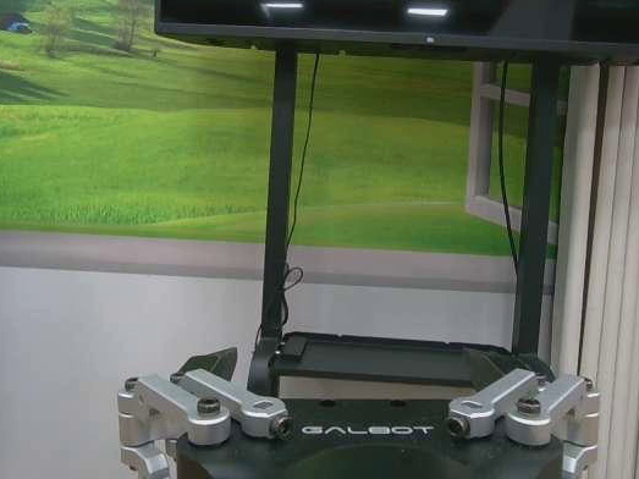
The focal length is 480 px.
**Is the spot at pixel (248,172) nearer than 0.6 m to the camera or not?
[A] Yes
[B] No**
B

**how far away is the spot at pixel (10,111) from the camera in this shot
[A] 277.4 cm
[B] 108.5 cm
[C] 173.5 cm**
B

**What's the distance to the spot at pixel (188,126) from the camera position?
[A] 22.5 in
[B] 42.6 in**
B

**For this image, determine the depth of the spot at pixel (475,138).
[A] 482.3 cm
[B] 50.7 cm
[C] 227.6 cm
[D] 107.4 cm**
D

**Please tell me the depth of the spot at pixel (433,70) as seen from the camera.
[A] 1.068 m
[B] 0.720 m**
A

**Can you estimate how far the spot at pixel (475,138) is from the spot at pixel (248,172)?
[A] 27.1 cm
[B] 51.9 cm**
B

